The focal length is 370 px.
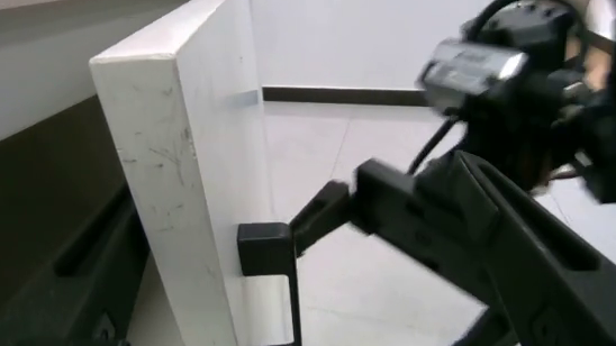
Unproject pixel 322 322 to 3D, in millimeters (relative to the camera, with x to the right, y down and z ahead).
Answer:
(35, 363, 875)

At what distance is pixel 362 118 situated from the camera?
5.241 ft

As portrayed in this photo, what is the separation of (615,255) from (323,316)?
760mm

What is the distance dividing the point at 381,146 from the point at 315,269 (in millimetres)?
637

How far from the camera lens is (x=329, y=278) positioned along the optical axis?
0.977 metres

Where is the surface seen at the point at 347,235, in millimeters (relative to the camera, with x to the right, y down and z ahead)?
(117, 182, 1078)

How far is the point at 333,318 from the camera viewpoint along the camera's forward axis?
887mm

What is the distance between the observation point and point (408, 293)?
91.7 centimetres

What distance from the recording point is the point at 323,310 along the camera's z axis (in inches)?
35.65

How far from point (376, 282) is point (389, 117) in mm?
881

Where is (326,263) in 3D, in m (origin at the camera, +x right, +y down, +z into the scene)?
(0.052, 0.251, 1.015)

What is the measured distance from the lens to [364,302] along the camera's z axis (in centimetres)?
91.4

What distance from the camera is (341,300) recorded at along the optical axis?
3.044ft

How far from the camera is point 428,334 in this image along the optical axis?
32.87 inches

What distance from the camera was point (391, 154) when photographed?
1409mm
